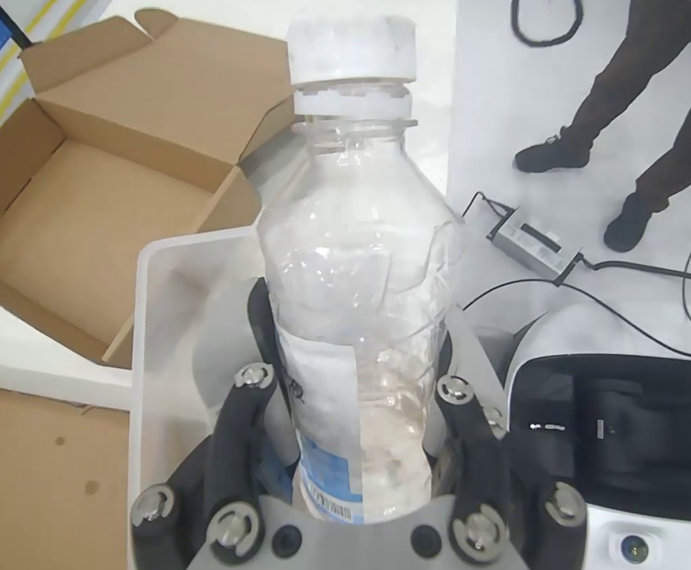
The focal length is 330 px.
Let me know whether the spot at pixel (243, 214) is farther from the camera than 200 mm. Yep.
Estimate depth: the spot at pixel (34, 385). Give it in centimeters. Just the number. 32.8
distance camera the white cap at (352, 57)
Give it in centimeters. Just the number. 8.3
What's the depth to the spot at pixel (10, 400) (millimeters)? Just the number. 321
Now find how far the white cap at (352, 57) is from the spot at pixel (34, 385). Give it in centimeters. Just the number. 43.5
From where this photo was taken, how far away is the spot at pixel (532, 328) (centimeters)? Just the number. 76.9
